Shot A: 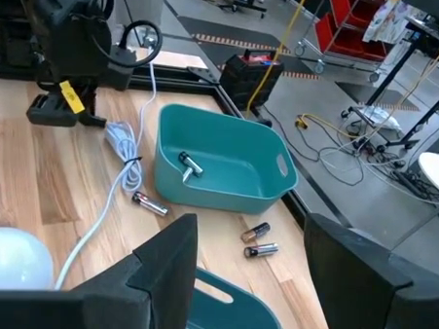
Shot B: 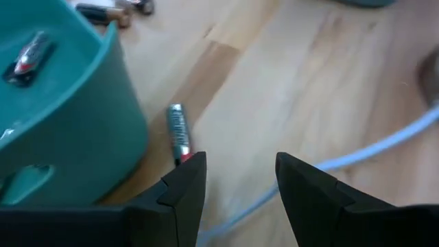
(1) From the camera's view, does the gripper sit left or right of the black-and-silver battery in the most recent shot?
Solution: right
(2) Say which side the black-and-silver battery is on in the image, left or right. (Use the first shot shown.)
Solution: left
